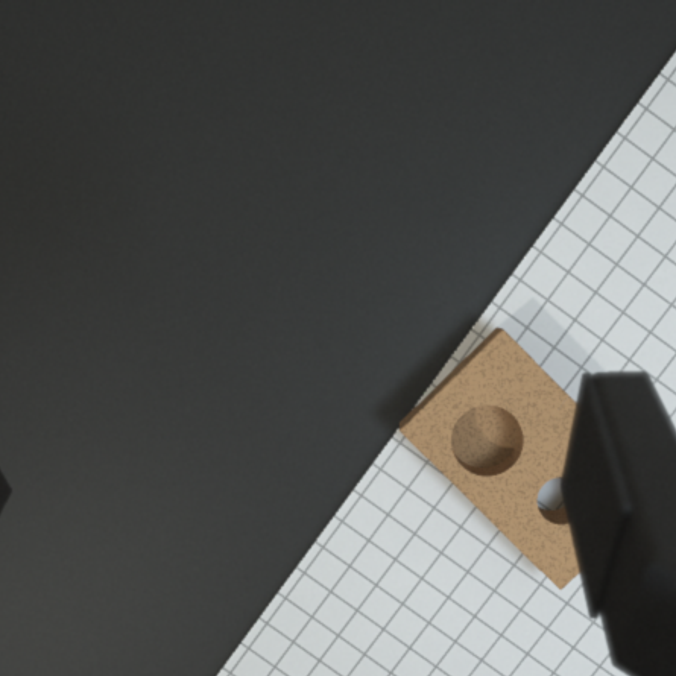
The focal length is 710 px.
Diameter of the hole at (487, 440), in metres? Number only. 0.032
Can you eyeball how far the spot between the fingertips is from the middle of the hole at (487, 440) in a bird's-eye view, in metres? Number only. 0.069
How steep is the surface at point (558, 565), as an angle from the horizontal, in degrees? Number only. 0
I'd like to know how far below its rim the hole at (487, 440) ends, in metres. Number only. 0.017
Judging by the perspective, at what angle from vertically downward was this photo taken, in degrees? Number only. 6
